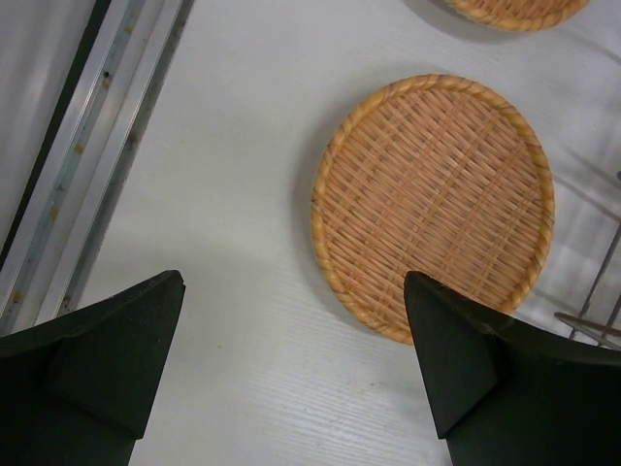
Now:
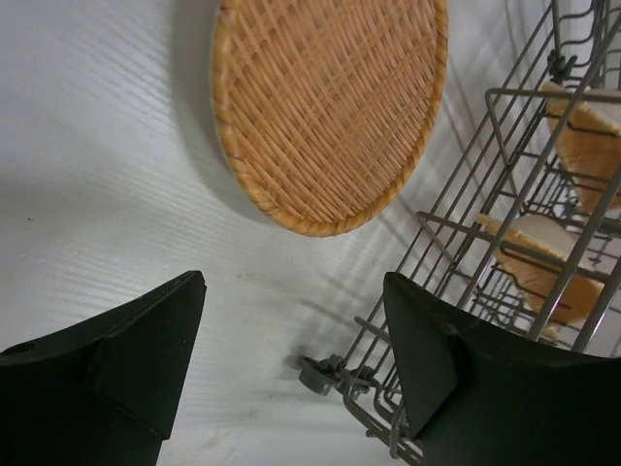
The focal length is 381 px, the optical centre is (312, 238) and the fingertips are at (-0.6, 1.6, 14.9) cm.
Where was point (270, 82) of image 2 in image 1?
[363, 231]
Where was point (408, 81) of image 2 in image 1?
[507, 191]
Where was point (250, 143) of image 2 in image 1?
[353, 278]
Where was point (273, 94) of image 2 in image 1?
[367, 239]
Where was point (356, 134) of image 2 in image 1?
[462, 249]
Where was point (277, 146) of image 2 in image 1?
[379, 275]
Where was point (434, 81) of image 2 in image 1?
[539, 183]
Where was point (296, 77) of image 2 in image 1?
[387, 220]
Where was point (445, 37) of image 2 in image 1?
[537, 145]
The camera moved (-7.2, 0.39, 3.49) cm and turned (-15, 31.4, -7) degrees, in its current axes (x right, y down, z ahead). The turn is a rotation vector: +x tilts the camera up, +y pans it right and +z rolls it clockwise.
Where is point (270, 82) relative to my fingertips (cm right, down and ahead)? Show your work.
Match in image 1: (363, 231)
Lens distortion: small
With the camera's turn undone = (363, 231) rotated by (15, -31.4, 7) degrees = (148, 114)
Disparity in x = 148 - 270 = -122 px
Pixels from centre = 148 - 312 = -164 px
Depth = (focal length × move right - pixels from centre × move ahead) / disparity = (381 × (-7.2) - (-164) × 3.49) / (-122) = (-2743.2 - (-572.36)) / (-122) = -2170.84 / (-122) = 17.8 cm
Right of the camera = (x - centre x) × depth / focal length = (270 - 312) × 17.8 / 381 = -2.0 cm
Down from the camera = (y - centre y) × depth / focal length = (82 - 238) × 17.8 / 381 = -7.3 cm
Offset = (right, down, depth) - fingertips = (-2.0, -7.3, 17.8) - (-0.6, 1.6, 14.9) = (-1.4, -8.9, 2.9) cm
If I closed now, would that point be between the fingertips? no
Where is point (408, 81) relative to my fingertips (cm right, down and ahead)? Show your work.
Match in image 1: (507, 191)
Lens distortion: small
With the camera's turn undone = (507, 191) rotated by (15, -31.4, 7) degrees = (297, 105)
Disparity in x = 297 - 408 = -111 px
Pixels from centre = 297 - 312 = -15 px
Depth = (focal length × move right - pixels from centre × move ahead) / disparity = (381 × (-7.2) - (-15) × 3.49) / (-111) = (-2743.2 - (-52.35)) / (-111) = -2690.85 / (-111) = 24.2 cm
Right of the camera = (x - centre x) × depth / focal length = (408 - 312) × 24.2 / 381 = 6.1 cm
Down from the camera = (y - centre y) × depth / focal length = (81 - 238) × 24.2 / 381 = -10.0 cm
Offset = (right, down, depth) - fingertips = (6.1, -10.0, 24.2) - (-0.6, 1.6, 14.9) = (6.7, -11.6, 9.3) cm
If I closed now, would that point be between the fingertips? no
